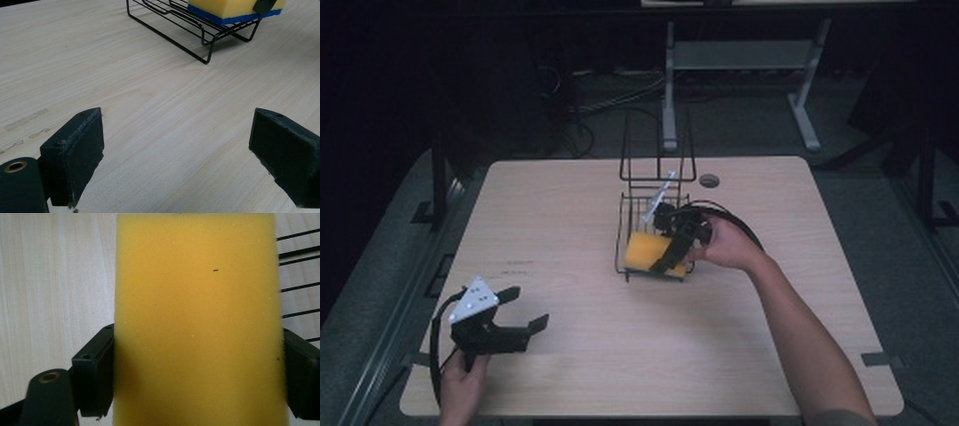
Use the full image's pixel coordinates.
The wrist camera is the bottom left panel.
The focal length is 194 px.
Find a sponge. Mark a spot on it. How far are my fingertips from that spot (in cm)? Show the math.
Where the fingertips would meet: pixel (189, 334), depth: about 11.2 cm
Sponge: pixel (198, 323), depth: about 7.8 cm
Ahead = object depth - fingertip depth = 7.8 - 11.2 = -3.4 cm
Right of the fingertips: about 0.1 cm
Down from the fingertips: about -0.7 cm
Straight-line distance = sqrt(ahead^2 + right^2 + down^2) = sqrt((-3.4)^2 + 0.1^2 + (-0.7)^2) = 3.5 cm
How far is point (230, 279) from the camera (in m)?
0.078
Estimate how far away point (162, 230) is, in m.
0.078
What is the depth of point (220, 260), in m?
0.078
